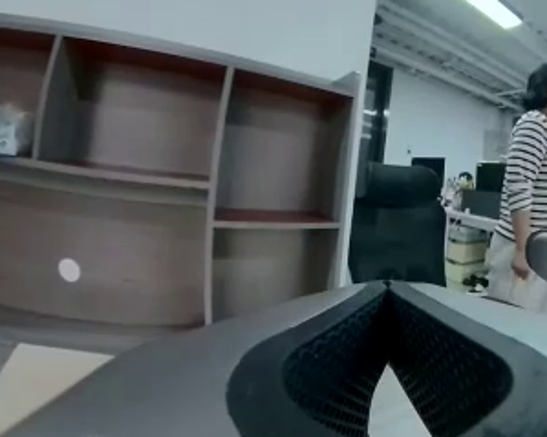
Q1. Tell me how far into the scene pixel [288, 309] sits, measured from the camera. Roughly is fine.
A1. roughly 4 in

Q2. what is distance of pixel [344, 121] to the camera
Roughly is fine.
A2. roughly 21 in

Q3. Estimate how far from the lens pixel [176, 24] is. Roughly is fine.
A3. roughly 21 in

